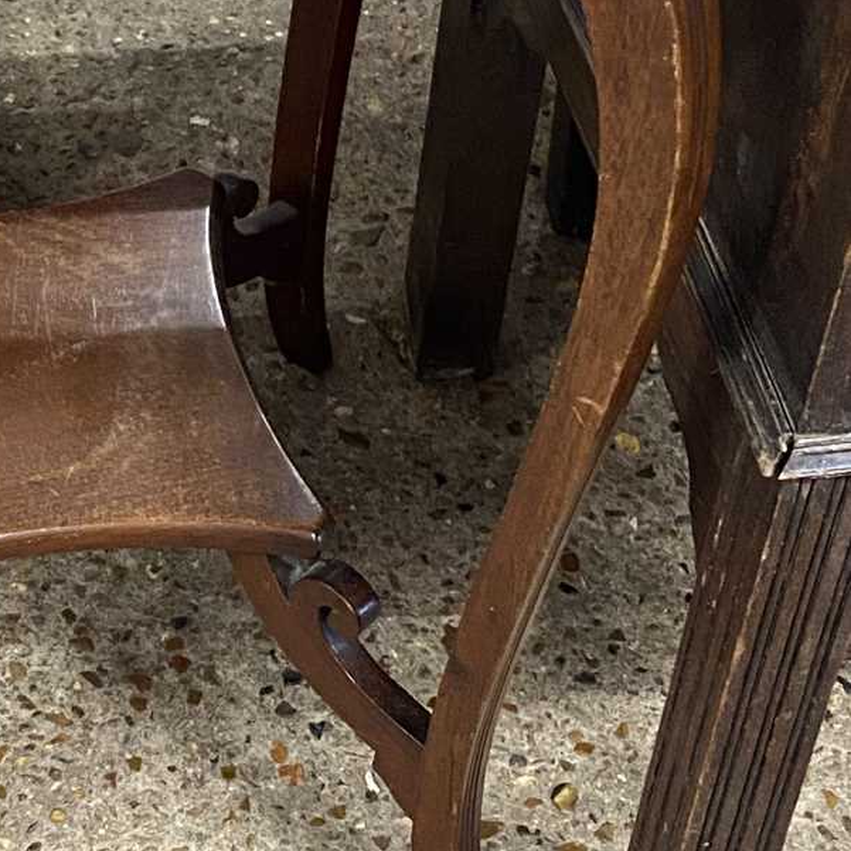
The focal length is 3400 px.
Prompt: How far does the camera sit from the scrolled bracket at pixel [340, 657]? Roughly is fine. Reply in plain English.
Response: Looks like 1.6 meters.

